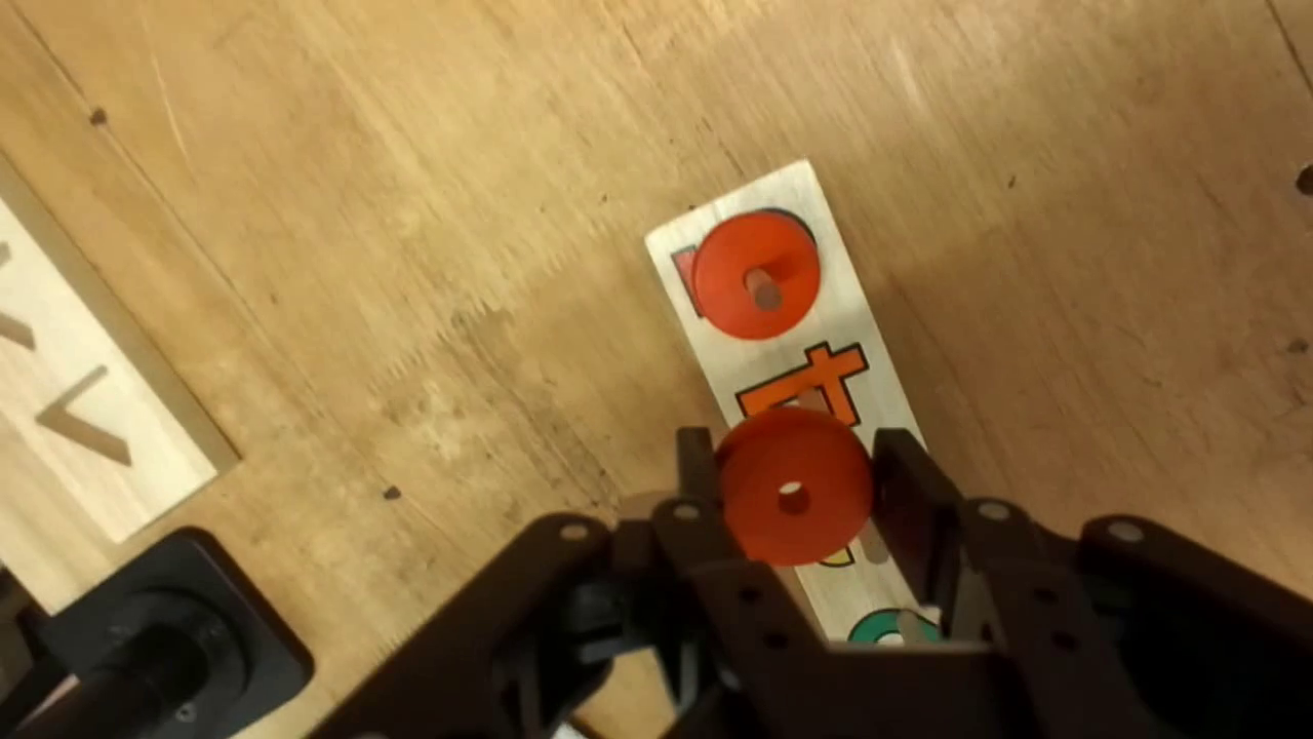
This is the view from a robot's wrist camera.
**Question:** If you stretched a string from the pale wooden board at pixel x=107, y=422 straight to the orange disc at pixel x=759, y=242, how long would it be?
**Answer:** ~22.7 cm

**Question:** open gripper how much for the orange disc at pixel x=759, y=242?
**Answer:** ~3.9 cm

